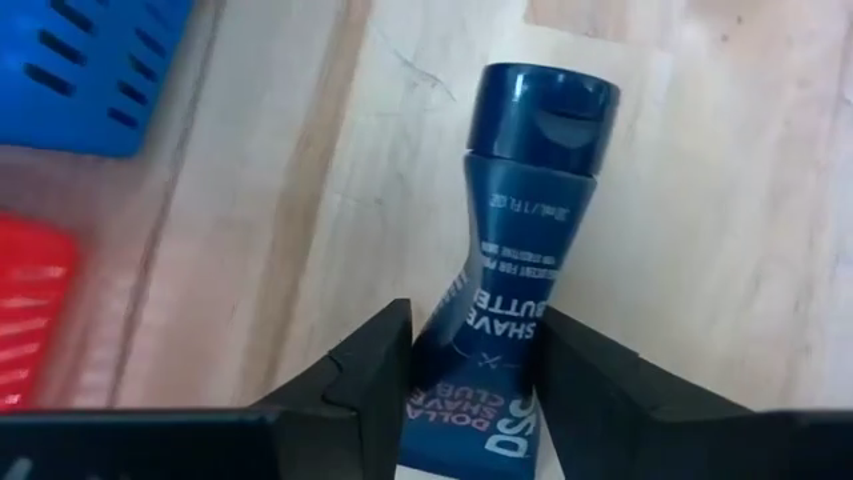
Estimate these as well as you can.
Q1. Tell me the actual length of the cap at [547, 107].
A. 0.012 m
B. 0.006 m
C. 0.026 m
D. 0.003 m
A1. C

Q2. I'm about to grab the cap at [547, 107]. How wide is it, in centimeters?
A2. 1.8 cm.

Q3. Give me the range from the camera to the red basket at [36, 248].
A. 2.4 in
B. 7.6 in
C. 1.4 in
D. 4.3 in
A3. D

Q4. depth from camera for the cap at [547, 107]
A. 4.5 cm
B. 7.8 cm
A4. B

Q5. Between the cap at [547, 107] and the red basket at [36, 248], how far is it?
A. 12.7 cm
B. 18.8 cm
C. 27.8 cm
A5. A

